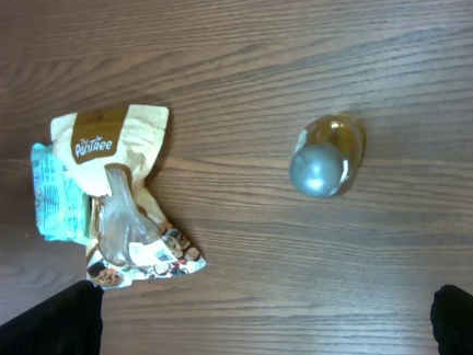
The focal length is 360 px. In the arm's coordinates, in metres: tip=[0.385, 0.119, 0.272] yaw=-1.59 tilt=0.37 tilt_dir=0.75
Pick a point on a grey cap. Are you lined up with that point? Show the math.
Grey cap: at (316, 168)
Spot straight below the gripper: (328, 200)
Offset right in the image ~ -0.006 m
Offset up in the image ~ 0.019 m
Image right, in the arm's axes = (cos(yaw), sin(yaw)) = (cos(-1.59), sin(-1.59)) = (-0.019, -1.000)
Image up, in the arm's axes = (-sin(yaw), cos(yaw)) = (1.000, -0.019)
Move = offset right * image right + offset up * image up = -0.006 * (-0.019, -1.000) + 0.019 * (1.000, -0.019) = (0.019, 0.006) m
Goal = tip + move = (0.385, 0.119) + (0.019, 0.006) = (0.404, 0.125) m
Distance to move = sqrt(0.019**2 + 0.006**2) = 0.01992 m
Lined up (within 0.02 m)? 0.01992 < 0.02, so yes
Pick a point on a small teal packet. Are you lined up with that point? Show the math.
Small teal packet: at (64, 201)
Spot straight below the gripper: (328, 200)
Offset right in the image ~ -0.343 m
Offset up in the image ~ -0.062 m
Image right, in the arm's axes = (cos(yaw), sin(yaw)) = (cos(-1.59), sin(-1.59)) = (-0.019, -1.000)
Image up, in the arm's axes = (-sin(yaw), cos(yaw)) = (1.000, -0.019)
Move = offset right * image right + offset up * image up = -0.343 * (-0.019, -1.000) + (-0.062) * (1.000, -0.019) = (-0.055, 0.344) m
Goal = tip + move = (0.385, 0.119) + (-0.055, 0.344) = (0.330, 0.463) m
Distance to move = sqrt((-0.055)**2 + 0.344**2) = 0.348 m
Lined up (within 0.02 m)? 0.348 >= 0.02, so no
